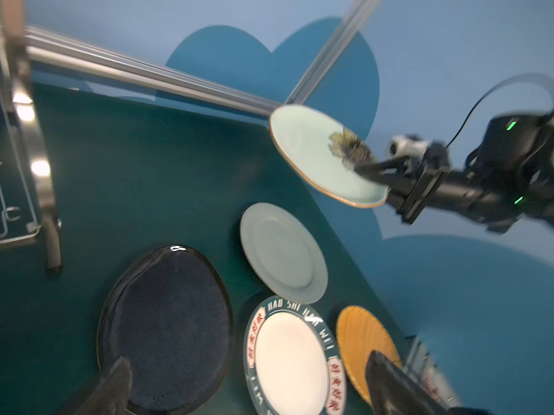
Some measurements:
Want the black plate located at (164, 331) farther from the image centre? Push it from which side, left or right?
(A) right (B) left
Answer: (A)
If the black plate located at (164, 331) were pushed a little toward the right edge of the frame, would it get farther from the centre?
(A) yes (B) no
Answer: (B)
